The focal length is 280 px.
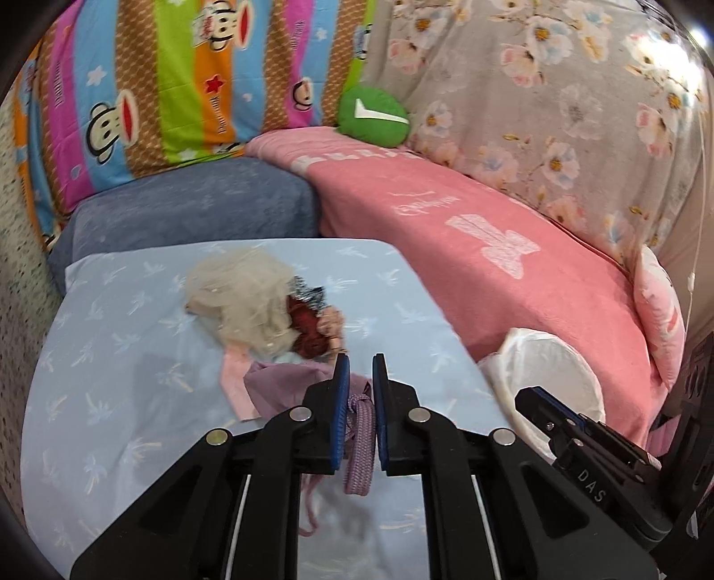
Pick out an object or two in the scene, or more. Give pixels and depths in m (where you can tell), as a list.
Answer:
- pink cloth scrap [234, 384]: 0.261 m
- blue cushion [192, 210]: 0.539 m
- purple drawstring pouch [286, 379]
- light blue bed sheet [112, 357]

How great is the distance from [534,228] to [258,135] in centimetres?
105.8

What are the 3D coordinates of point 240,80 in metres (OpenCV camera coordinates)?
(-0.409, -0.704, 0.645)

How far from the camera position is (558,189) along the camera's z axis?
79.9 cm

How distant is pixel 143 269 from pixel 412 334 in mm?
458

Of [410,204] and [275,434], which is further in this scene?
[410,204]

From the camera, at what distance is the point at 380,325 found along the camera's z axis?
1.252 feet

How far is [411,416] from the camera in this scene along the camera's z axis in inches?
3.00

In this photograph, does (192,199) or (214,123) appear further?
(214,123)

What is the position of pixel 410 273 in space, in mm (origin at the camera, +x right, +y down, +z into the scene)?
(87, -33, 498)

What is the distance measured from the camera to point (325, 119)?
106.4 centimetres

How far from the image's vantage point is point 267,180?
0.73m

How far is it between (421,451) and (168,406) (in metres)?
0.28

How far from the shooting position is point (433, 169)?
0.97 m

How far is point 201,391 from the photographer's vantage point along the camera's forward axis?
247 mm

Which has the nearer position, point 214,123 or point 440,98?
point 214,123

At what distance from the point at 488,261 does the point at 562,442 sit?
18.02 inches

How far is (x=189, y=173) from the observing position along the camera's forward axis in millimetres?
705
